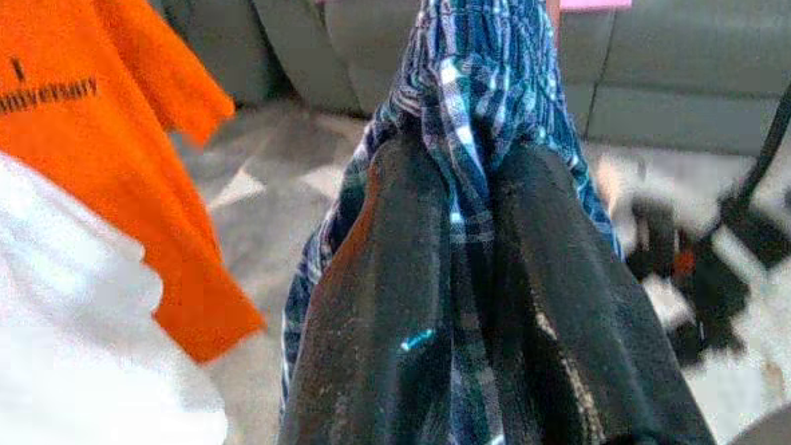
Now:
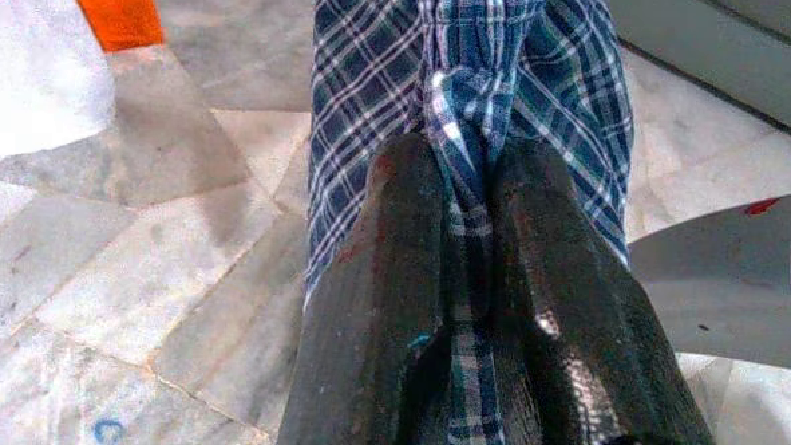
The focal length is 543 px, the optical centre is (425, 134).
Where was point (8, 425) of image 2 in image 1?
out of view
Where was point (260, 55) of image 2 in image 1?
hidden
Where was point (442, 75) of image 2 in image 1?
moved
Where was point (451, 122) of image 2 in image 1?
moved
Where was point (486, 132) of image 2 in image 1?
moved
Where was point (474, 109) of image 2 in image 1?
moved
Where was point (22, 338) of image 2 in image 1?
out of view
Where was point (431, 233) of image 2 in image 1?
on the gripper
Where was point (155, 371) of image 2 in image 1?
out of view
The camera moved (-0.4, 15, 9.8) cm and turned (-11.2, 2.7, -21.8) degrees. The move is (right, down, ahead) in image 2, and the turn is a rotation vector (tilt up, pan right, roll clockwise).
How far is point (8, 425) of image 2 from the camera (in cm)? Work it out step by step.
Match in image 1: out of view, so can't triangulate
Depth ≈ 60.2 cm
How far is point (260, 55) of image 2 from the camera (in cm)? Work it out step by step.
Match in image 1: hidden, so can't triangulate
Depth ≈ 97.1 cm
